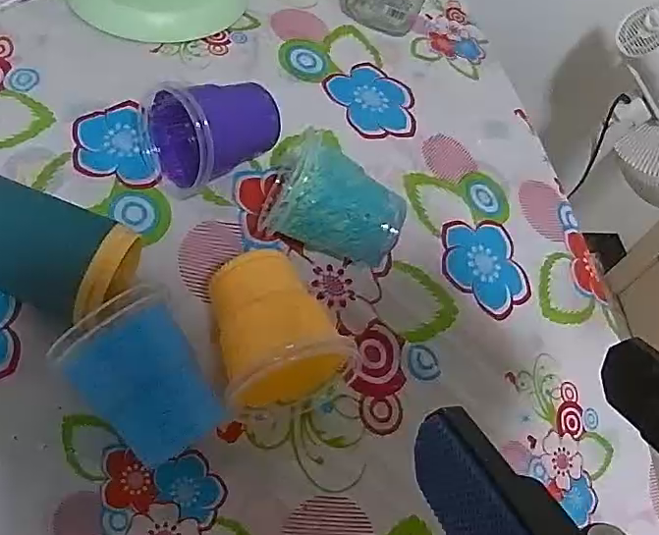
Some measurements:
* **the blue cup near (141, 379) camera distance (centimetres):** 27.7
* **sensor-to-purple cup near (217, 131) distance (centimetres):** 36.8
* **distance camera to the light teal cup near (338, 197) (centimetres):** 37.4
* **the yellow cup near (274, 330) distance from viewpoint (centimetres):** 30.7
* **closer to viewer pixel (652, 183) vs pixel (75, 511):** pixel (75, 511)
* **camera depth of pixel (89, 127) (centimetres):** 41.4
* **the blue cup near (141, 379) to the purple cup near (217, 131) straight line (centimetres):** 16.9
